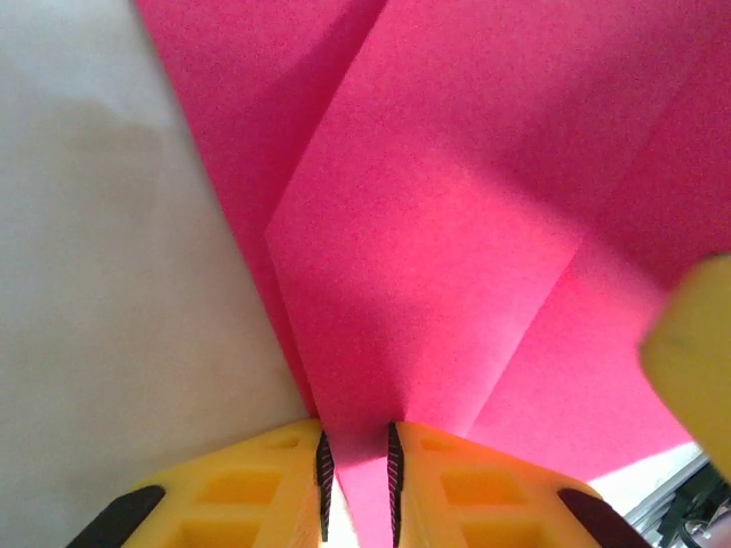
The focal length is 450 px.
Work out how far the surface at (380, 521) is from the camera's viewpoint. 115 mm
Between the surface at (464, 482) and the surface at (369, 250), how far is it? 40 mm
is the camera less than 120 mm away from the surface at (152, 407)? Yep
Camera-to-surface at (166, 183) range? 58 mm
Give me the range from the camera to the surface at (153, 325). 65 mm
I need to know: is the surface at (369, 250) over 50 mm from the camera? Yep
